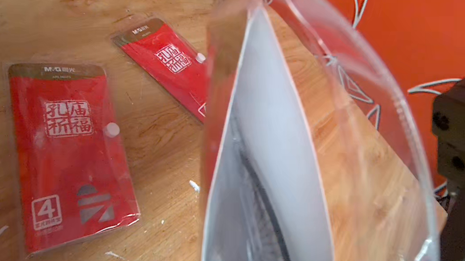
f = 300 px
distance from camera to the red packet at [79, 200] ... 24 cm
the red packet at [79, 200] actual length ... 16 cm
